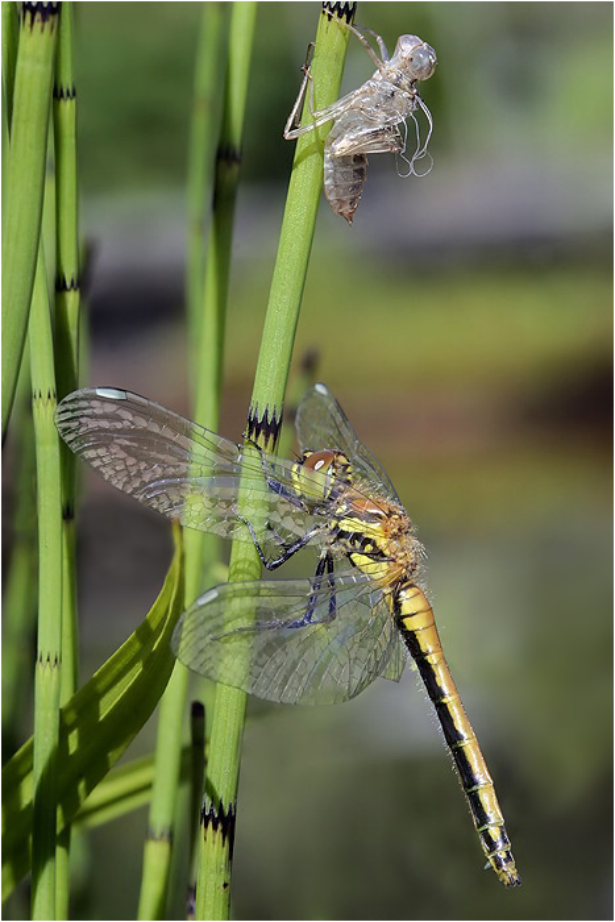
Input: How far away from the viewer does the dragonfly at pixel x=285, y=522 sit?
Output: Around 9.4 centimeters.
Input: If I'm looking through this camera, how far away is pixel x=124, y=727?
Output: Around 8.6 centimeters.
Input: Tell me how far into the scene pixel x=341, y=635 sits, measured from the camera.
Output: Around 9.5 centimeters.
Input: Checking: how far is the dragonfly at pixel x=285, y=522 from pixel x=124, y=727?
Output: Around 1.8 centimeters.
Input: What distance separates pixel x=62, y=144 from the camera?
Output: Around 8.3 centimeters.
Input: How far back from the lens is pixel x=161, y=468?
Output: Around 9.2 centimeters.
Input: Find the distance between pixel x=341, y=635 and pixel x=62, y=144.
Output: Around 3.7 centimeters.
